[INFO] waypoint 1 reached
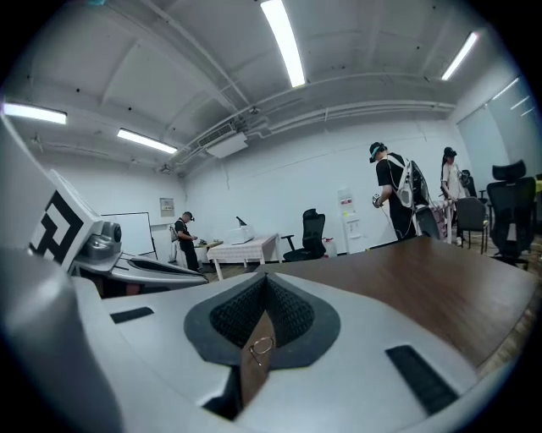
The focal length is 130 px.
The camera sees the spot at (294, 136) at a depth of 260 centimeters.
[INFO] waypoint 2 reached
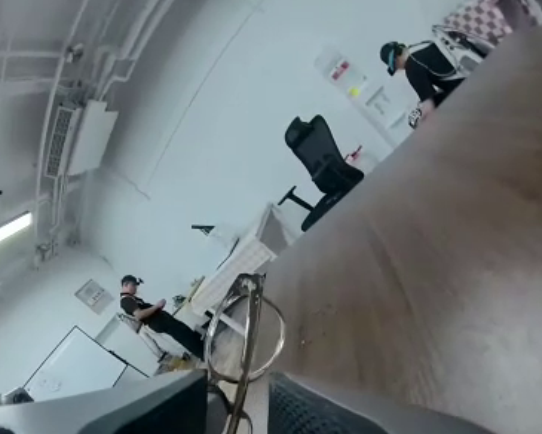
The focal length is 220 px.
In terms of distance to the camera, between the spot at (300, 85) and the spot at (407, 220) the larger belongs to the spot at (300, 85).
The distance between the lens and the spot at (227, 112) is 236 centimeters.
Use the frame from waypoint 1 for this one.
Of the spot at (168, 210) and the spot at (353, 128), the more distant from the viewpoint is the spot at (168, 210).
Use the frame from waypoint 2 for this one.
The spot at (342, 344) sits 30 centimeters from the camera.
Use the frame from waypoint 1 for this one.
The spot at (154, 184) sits 286 centimeters from the camera.
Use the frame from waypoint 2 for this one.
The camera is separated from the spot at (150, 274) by 335 centimeters.
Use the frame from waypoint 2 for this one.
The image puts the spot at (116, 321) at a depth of 283 centimeters.
